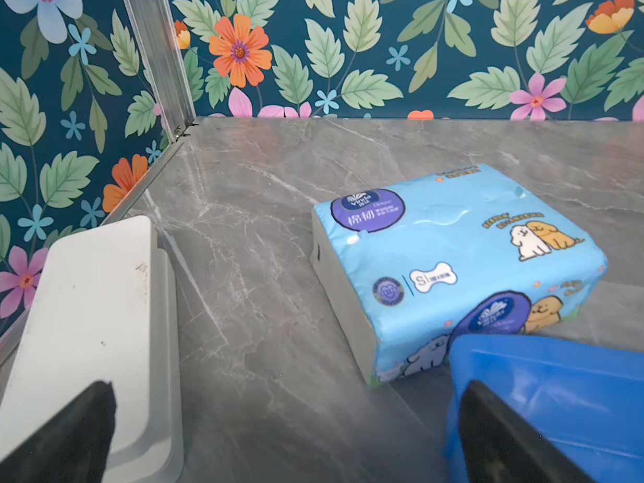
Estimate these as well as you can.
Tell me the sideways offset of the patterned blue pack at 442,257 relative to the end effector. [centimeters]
I'd say 8.5 cm right.
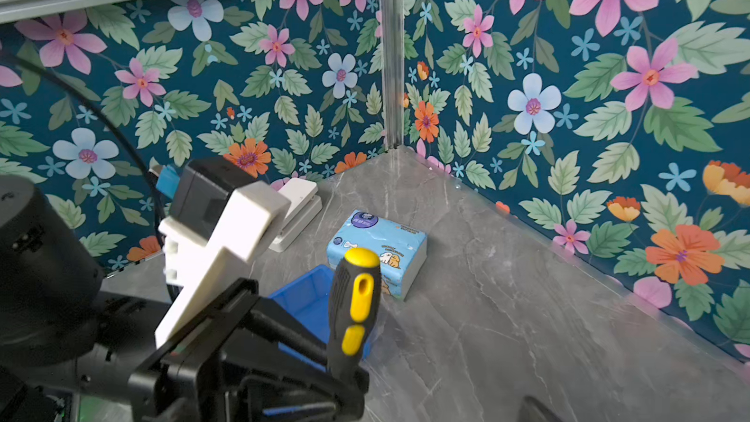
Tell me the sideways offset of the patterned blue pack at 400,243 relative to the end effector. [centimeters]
I'd say 8.0 cm right.
